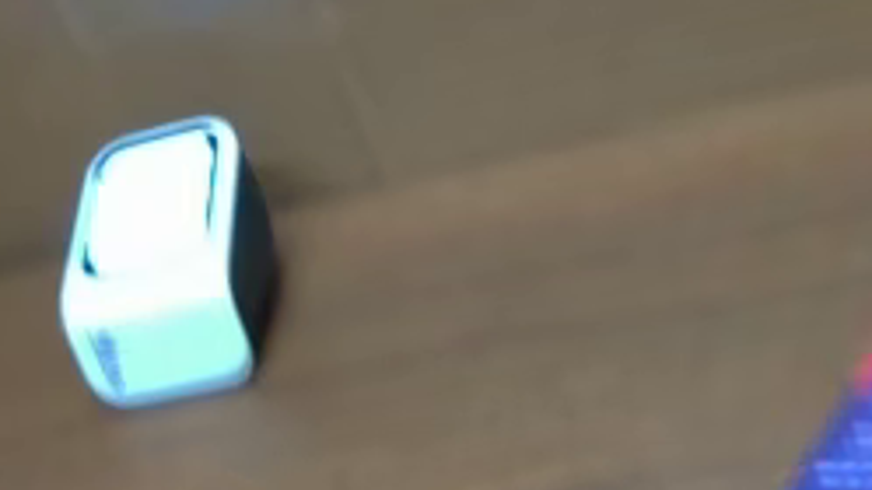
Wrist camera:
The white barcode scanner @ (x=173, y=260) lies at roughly 22 in from the camera.
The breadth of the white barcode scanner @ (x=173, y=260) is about 4 in.
